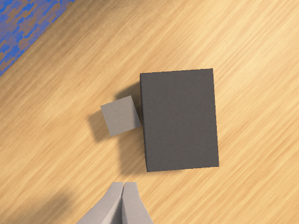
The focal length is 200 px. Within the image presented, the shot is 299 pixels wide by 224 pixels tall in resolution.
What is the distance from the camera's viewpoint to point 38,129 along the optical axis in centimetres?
20.9

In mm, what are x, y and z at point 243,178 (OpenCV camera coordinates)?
(101, 72, 222)

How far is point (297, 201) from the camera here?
22.6 centimetres

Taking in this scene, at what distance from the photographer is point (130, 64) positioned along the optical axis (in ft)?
0.70

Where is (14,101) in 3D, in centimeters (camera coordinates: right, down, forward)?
(-14.2, -1.1, 20.7)

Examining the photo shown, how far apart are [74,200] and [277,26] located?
28.5cm

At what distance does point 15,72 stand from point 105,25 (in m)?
0.11

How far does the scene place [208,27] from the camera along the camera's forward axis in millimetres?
219

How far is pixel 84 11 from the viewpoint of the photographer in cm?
21.1

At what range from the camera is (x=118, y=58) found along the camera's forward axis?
21.4 cm

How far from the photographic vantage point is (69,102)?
0.691 ft

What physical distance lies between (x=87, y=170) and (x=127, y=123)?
7.5 centimetres

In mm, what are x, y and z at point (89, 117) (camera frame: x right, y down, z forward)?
(-63, 6, 212)

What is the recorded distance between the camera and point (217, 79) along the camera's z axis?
22.0cm

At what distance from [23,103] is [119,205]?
0.17 m

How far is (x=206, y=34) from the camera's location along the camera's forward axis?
0.22m
